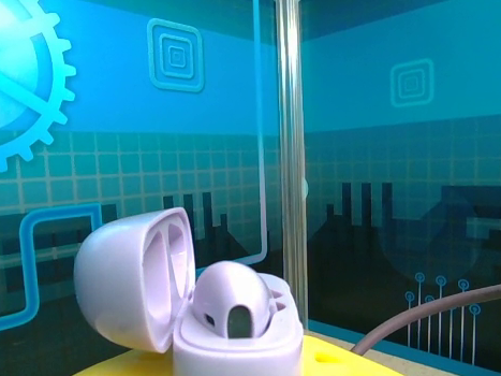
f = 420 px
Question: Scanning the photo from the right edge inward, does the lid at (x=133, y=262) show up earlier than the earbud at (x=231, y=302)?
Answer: no

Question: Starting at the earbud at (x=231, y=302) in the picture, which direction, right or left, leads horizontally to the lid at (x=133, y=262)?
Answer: left

